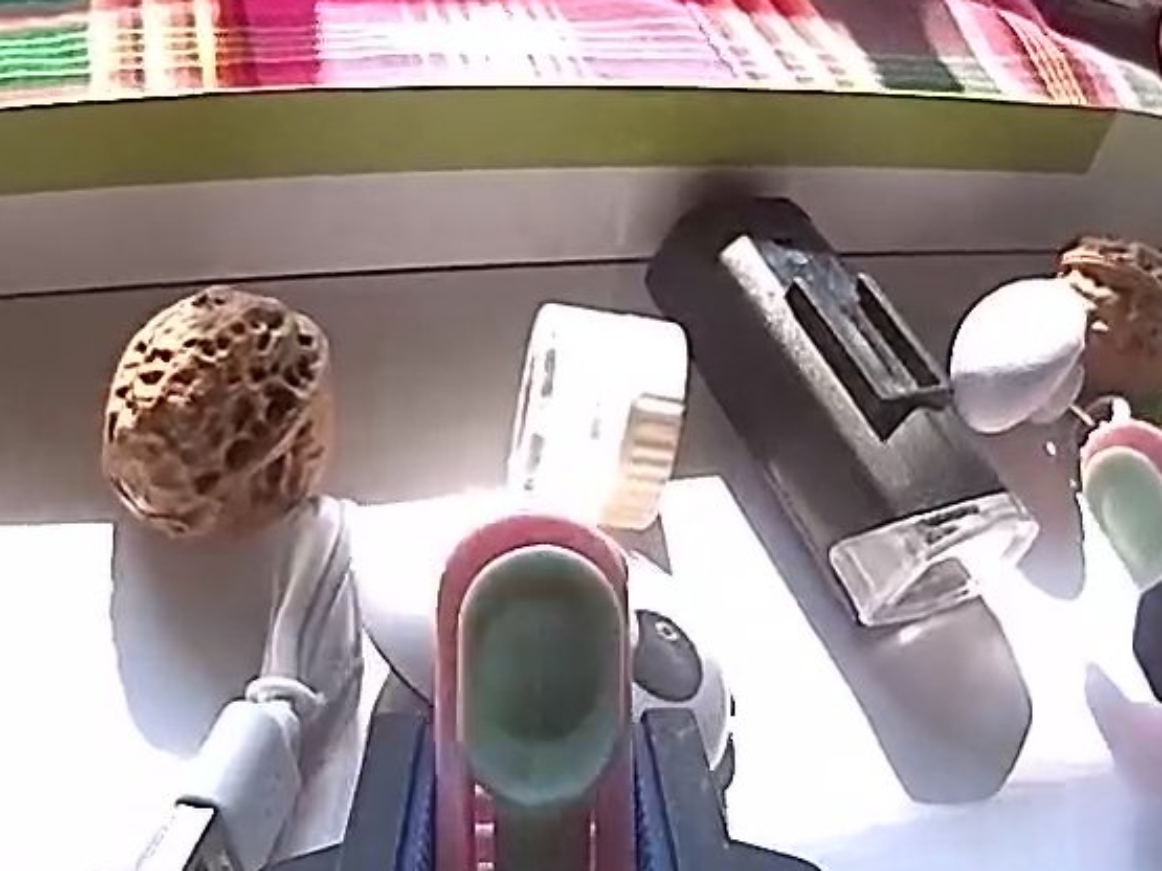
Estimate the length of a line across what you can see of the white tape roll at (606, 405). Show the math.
True size ≈ 2.0 cm
Edges: (518, 403), (681, 432)
Apparent size = √((681 − 518)² + (432 − 403)²) = 166 px
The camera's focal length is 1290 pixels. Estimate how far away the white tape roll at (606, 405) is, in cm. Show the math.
Distance from the camera = focal length × true size / apparent size = 1290 × 2.0 / 166 = 15.5 cm
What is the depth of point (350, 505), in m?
0.169
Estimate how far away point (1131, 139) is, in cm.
21.4
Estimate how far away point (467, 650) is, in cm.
11.4
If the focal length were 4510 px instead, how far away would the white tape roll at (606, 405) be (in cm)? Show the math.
Distance from the camera = focal length × true size / apparent size = 4510 × 2.0 / 166 = 54.3 cm
